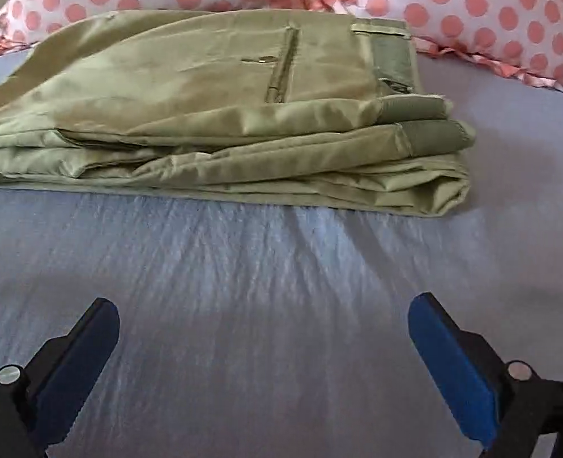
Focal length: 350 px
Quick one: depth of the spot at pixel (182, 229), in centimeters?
14.9 cm

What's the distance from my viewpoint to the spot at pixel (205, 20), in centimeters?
25.2 cm

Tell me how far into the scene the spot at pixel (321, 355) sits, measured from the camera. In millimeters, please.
117 mm

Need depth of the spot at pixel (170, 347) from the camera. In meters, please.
0.114 m

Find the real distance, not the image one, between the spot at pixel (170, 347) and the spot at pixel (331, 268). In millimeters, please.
70 mm

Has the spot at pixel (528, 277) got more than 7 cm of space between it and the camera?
Yes

